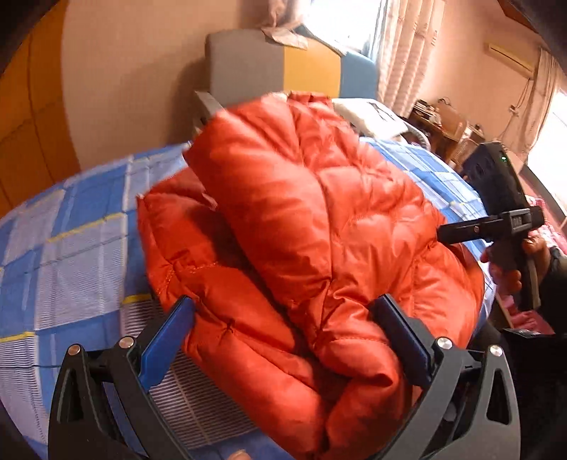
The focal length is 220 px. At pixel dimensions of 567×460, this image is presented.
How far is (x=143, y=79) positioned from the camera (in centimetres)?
78.6

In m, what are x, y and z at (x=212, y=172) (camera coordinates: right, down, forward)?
(-0.037, -0.034, 0.106)

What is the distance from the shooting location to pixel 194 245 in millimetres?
117

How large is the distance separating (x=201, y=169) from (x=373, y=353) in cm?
12.2

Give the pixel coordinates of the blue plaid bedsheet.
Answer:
(71, 247)

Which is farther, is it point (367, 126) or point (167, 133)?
point (167, 133)

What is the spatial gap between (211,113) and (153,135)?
78.2 cm

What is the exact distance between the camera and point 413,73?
1146 mm

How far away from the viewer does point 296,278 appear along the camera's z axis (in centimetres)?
9.5

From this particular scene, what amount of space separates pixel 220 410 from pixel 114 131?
4.839 feet

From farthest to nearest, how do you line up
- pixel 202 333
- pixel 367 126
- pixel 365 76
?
1. pixel 365 76
2. pixel 367 126
3. pixel 202 333

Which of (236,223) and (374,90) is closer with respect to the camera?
(236,223)

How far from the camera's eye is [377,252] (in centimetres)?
10.7

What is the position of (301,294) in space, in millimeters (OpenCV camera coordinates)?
(8, 25, 95)

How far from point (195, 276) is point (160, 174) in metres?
0.290

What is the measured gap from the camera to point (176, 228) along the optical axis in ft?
0.402

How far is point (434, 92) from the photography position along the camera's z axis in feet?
5.153

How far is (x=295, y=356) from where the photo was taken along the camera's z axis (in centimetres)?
8.9
